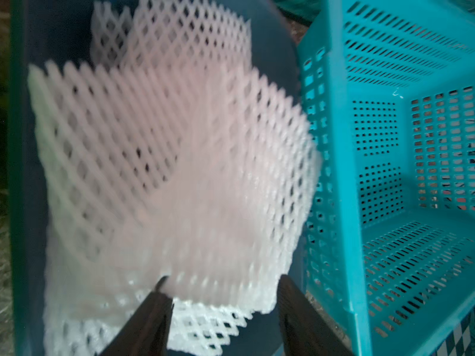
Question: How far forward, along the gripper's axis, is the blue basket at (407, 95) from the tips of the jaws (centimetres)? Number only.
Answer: 28.5

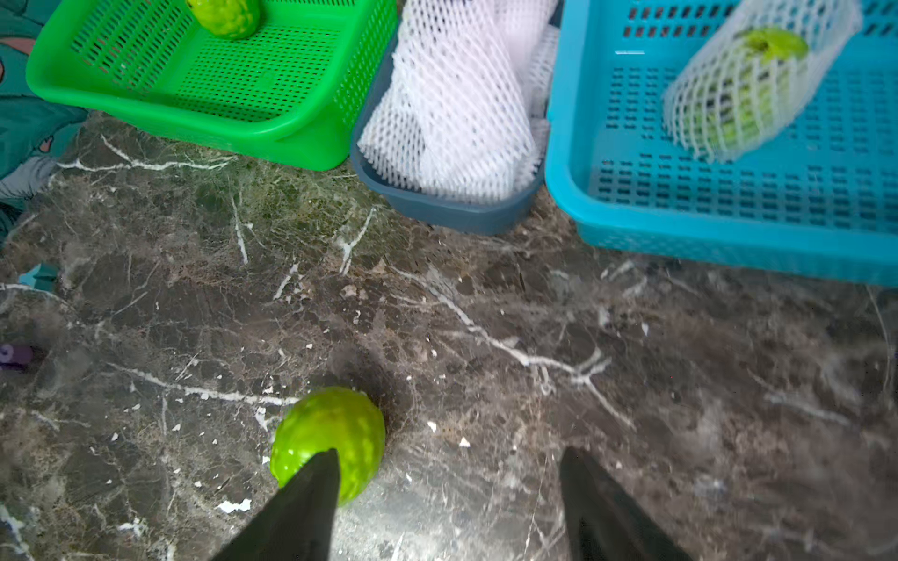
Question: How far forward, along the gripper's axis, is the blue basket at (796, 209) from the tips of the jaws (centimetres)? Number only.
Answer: 18.7

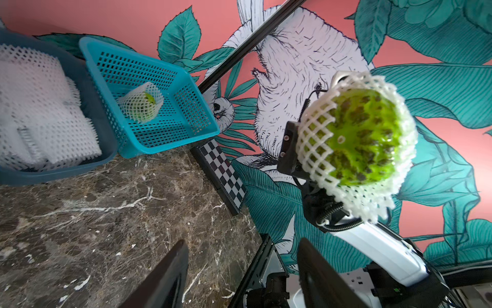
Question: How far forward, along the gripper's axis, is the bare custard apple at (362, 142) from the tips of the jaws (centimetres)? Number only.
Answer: 5.1

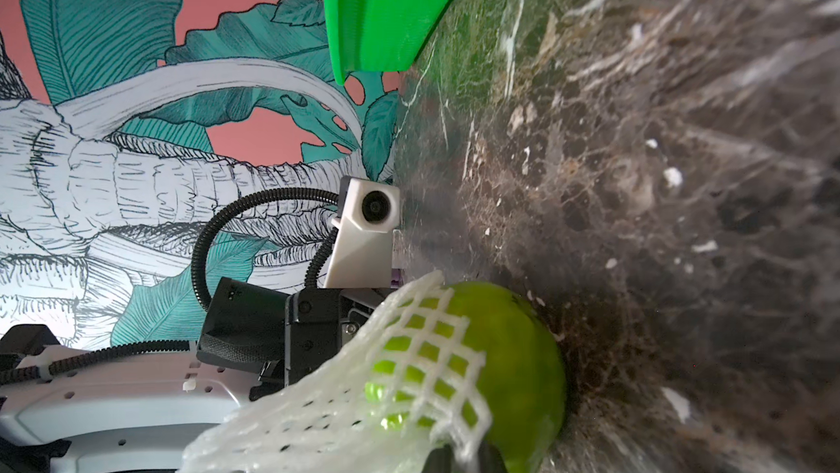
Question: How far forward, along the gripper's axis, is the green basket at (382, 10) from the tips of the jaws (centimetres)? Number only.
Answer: 26.6

